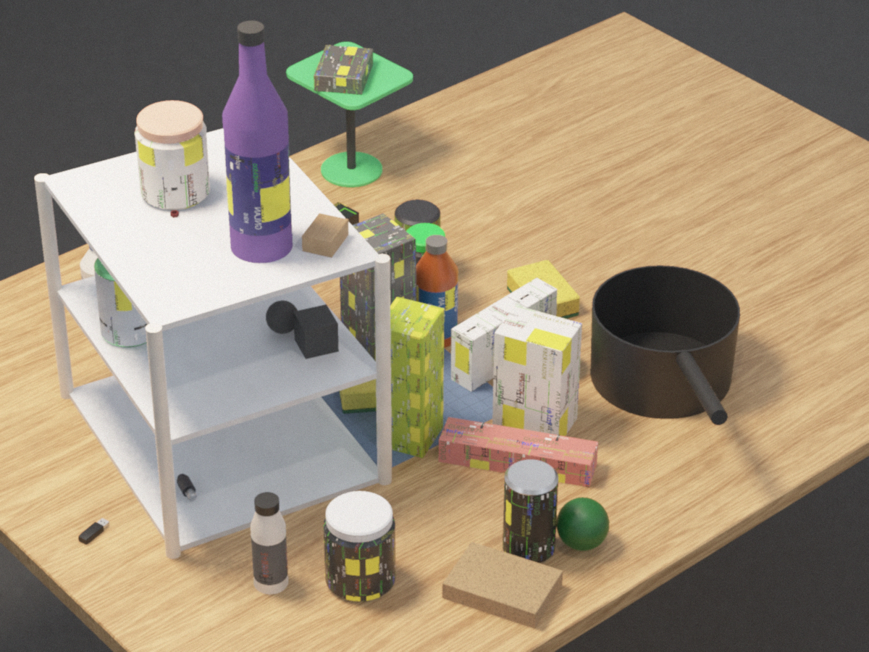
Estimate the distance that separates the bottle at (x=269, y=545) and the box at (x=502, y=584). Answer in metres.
around 0.29 meters
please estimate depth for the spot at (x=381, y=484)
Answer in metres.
around 2.94 meters
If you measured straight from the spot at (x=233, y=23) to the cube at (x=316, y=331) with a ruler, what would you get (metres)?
around 2.67 meters
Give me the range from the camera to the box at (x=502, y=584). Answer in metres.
around 2.75 meters
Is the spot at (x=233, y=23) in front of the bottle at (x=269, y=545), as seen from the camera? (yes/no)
no
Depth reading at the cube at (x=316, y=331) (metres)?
around 2.84 meters
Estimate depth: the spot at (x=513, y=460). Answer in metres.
around 2.94 meters
